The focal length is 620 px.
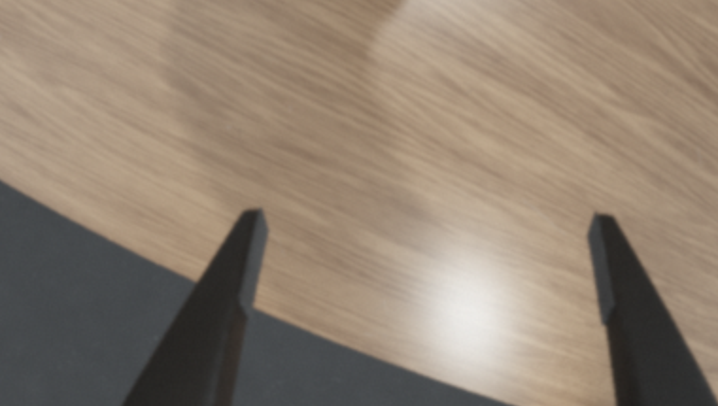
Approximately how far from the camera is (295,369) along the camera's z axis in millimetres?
1371

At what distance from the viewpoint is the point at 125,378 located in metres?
1.428

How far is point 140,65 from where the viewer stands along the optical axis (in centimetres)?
31.8

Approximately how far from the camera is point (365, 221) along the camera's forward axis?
1.219ft

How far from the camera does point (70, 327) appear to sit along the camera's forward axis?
1337 millimetres

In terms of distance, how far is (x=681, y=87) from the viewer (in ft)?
1.038

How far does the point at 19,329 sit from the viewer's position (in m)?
1.359

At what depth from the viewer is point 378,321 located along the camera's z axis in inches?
16.49
